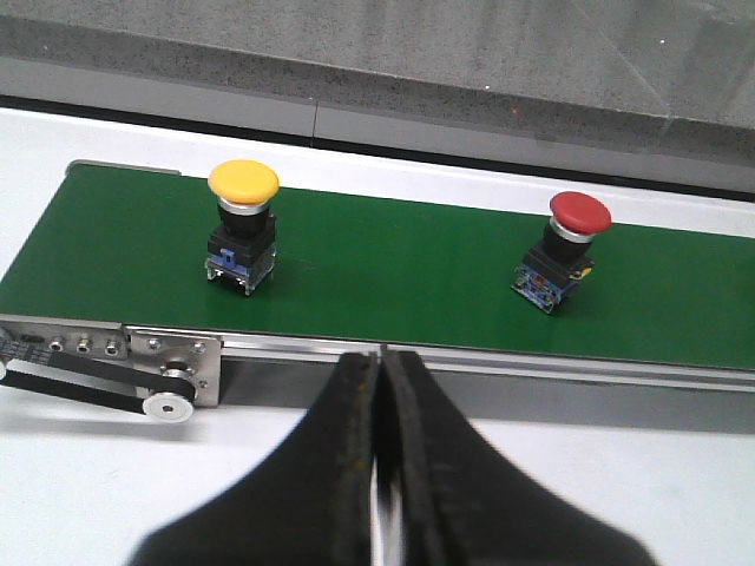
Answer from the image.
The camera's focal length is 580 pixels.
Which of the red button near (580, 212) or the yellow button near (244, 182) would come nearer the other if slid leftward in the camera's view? The red button.
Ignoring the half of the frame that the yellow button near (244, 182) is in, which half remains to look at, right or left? Right.
